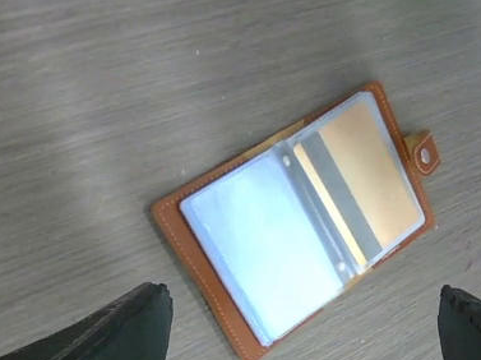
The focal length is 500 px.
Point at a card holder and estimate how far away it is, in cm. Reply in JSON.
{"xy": [286, 224], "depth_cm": 28.2}
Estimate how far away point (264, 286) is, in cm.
27.8
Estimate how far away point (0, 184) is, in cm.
22.3
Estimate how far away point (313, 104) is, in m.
0.293
